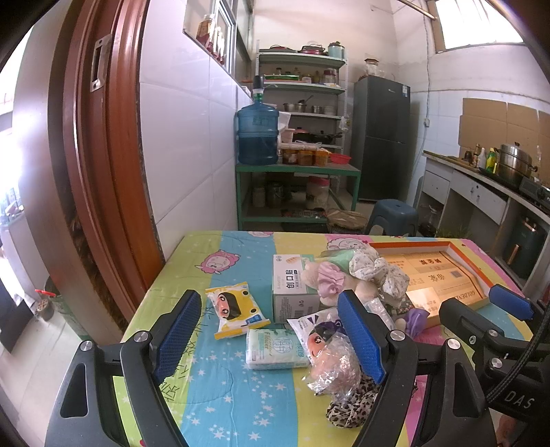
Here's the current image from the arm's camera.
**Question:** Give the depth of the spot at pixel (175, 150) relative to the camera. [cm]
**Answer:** 46.3 centimetres.

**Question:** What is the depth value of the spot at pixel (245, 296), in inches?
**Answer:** 12.9 inches.

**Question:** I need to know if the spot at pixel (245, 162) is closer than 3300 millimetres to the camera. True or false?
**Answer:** True.

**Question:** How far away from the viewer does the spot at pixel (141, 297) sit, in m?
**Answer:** 0.389 metres.

